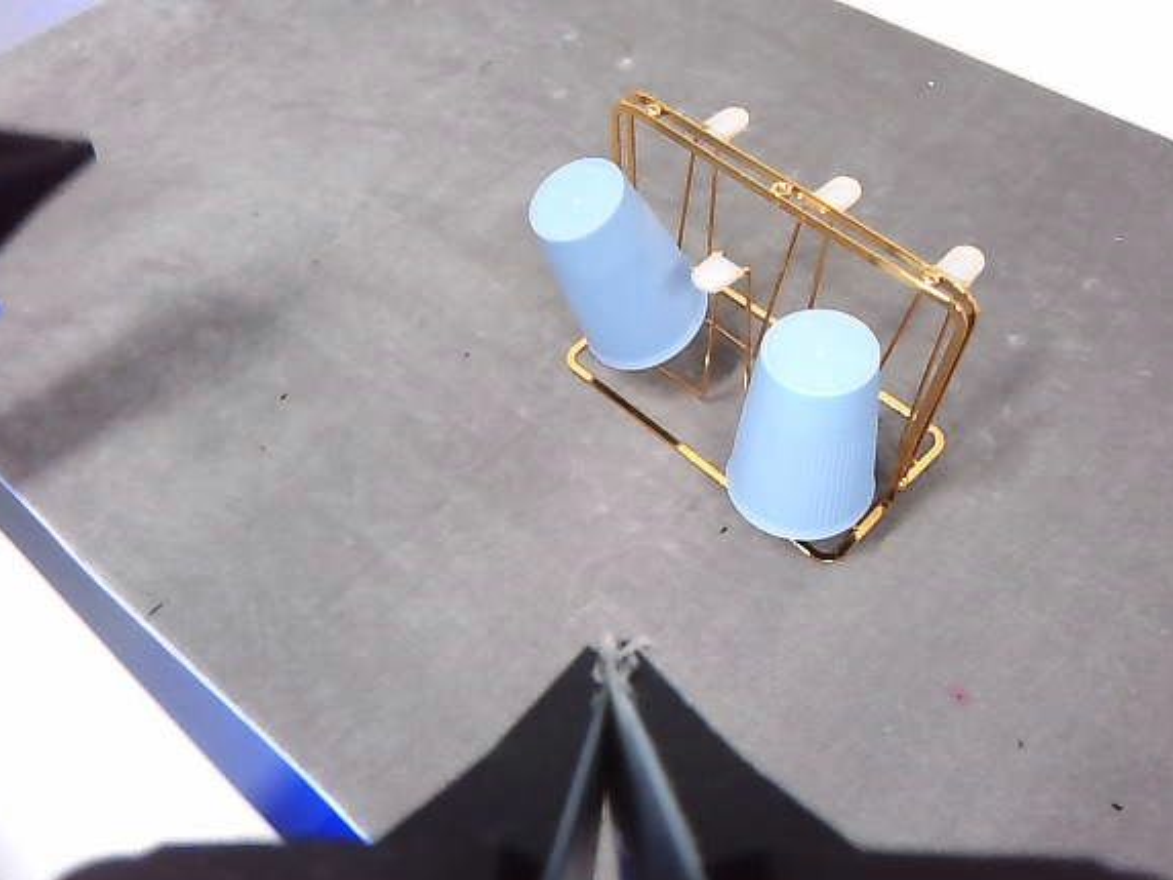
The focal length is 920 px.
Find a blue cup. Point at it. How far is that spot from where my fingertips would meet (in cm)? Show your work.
Where the fingertips would meet: at (618, 668), depth: about 13.4 cm
Blue cup: at (618, 265), depth: about 46.3 cm
Ahead = object depth - fingertip depth = 46.3 - 13.4 = 32.9 cm
Right of the fingertips: about 0.0 cm
Down from the fingertips: about -13.8 cm
Straight-line distance = sqrt(ahead^2 + right^2 + down^2) = sqrt(32.9^2 + 0.0^2 + (-13.8)^2) = 35.7 cm
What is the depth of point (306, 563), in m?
0.538
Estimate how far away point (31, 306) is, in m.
0.640
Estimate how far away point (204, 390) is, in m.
0.603
